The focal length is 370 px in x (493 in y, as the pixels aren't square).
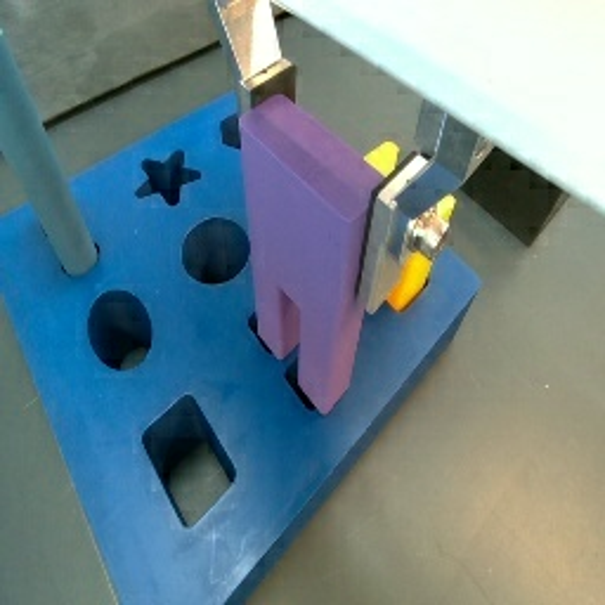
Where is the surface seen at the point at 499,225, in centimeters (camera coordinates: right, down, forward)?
(18.3, -5.3, 32.8)

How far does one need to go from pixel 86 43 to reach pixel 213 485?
357mm

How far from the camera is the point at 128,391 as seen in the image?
18.9 cm

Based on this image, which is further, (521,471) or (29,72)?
(29,72)

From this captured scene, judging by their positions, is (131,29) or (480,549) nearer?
(480,549)

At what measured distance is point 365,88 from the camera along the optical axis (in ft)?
1.372

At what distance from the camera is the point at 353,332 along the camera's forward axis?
0.160 m

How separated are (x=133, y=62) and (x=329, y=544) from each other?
0.401m

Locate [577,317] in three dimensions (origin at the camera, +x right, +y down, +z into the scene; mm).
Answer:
(220, 7, 285)

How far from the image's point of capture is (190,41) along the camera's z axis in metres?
0.423

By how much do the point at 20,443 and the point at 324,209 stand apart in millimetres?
224

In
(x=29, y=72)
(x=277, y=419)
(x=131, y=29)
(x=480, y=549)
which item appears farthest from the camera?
(x=131, y=29)

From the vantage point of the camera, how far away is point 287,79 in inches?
5.73

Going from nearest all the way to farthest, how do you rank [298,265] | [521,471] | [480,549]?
1. [298,265]
2. [480,549]
3. [521,471]

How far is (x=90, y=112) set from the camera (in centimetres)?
37.7

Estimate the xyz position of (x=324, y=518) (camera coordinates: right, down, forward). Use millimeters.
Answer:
(17, 92, 212)

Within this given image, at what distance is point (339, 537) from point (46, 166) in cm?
21.1

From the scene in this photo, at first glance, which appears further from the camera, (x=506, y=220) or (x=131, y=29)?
(x=131, y=29)

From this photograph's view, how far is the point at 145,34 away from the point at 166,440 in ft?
1.158

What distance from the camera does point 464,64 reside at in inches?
2.52

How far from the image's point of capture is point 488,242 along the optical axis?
0.318 meters

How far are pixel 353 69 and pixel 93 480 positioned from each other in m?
0.413

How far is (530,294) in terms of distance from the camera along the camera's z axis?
0.965 feet
